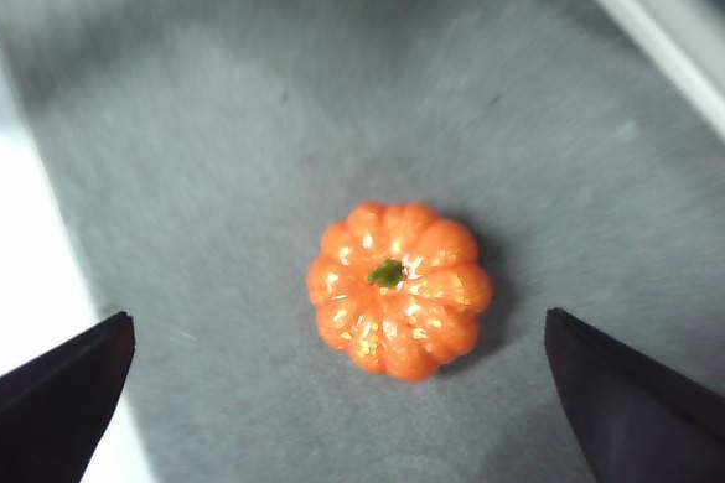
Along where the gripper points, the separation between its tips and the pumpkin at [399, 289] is 0.108 meters.
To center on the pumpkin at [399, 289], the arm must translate right.
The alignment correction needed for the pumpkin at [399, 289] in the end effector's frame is 0.026 meters right and 0.054 meters down.
